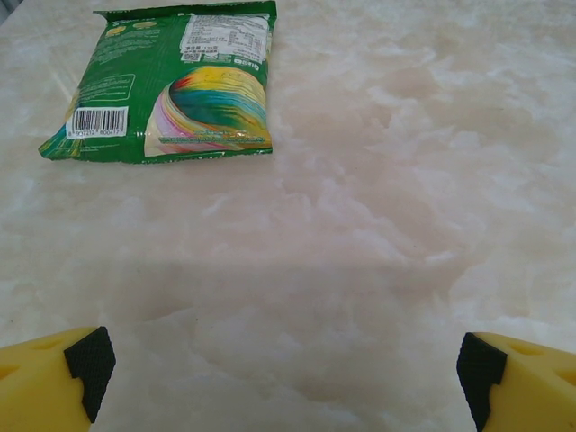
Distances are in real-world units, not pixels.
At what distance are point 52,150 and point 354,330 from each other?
19.6cm

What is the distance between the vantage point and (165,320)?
0.526ft

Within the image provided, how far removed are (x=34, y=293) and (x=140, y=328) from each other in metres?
0.06

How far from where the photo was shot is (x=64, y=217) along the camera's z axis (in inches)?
7.70

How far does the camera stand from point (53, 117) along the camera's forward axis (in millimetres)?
243

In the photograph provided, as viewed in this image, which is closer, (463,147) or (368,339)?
(368,339)

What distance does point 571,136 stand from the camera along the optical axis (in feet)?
0.69

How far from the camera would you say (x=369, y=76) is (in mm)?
252

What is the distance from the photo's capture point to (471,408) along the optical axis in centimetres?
8.7

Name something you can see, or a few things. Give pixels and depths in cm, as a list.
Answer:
- green snack bag (171, 85): 21.3 cm

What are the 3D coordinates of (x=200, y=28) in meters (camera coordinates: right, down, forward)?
(-0.058, -0.136, 0.250)

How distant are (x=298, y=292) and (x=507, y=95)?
0.645ft

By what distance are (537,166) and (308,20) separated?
210 millimetres

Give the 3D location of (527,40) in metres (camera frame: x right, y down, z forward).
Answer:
(0.187, -0.136, 0.267)

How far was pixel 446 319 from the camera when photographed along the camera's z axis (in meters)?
0.15

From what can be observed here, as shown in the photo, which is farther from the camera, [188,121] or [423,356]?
[188,121]

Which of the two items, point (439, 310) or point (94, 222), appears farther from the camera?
point (94, 222)

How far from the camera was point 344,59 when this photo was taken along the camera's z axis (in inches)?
10.40
